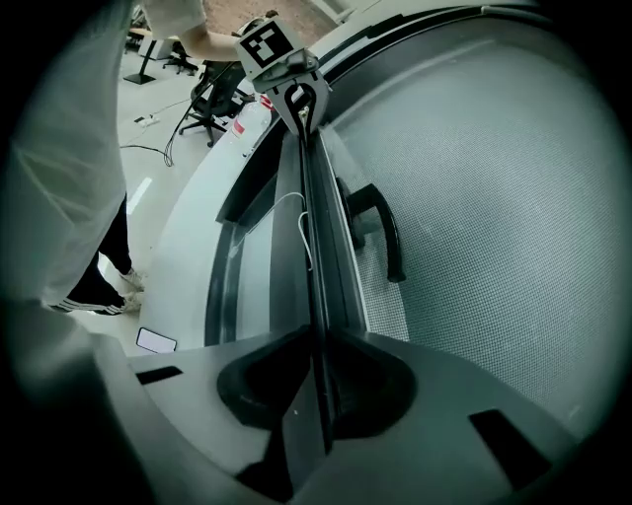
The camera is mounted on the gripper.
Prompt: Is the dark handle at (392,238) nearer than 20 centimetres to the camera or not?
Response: yes

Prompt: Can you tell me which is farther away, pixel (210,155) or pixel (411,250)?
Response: Pixel (210,155) is the more distant one.

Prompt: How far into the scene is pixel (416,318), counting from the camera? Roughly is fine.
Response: 12 centimetres or so.

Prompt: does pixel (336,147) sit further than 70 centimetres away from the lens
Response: no

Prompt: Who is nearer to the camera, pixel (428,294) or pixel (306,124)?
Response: pixel (428,294)

